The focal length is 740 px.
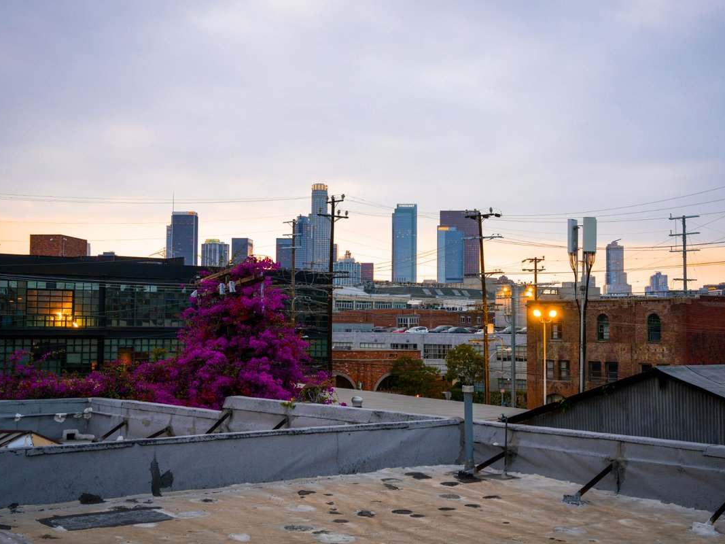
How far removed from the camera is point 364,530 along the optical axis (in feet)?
22.9

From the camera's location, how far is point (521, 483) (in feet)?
30.8

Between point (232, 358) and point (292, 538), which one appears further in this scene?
point (232, 358)

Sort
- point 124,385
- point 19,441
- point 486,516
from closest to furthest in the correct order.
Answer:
point 486,516, point 19,441, point 124,385

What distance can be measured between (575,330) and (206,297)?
149 feet

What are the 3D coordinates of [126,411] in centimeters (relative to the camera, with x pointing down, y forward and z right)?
(308, 1649, -520)

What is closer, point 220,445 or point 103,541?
point 103,541

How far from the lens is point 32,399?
19260mm

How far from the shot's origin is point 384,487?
9.05 meters

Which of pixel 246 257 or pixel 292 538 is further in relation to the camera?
pixel 246 257

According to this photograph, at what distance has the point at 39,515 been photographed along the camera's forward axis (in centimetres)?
715

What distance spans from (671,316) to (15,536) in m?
57.7

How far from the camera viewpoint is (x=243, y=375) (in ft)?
72.0

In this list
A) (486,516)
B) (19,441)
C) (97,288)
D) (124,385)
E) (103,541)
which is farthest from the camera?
(97,288)

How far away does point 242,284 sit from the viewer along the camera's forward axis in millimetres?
23309

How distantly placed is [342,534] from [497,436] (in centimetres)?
431

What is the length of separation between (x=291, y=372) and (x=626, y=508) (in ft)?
52.4

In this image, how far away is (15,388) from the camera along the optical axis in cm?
2046

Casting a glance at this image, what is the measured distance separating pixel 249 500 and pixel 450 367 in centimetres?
7050

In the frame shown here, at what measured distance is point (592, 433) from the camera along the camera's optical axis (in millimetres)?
9418

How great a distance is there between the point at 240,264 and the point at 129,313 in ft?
125

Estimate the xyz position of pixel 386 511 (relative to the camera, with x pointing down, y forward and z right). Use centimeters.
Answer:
(252, 778, 26)

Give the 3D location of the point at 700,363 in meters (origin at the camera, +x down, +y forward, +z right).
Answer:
(7.28, 58.35, 26.90)
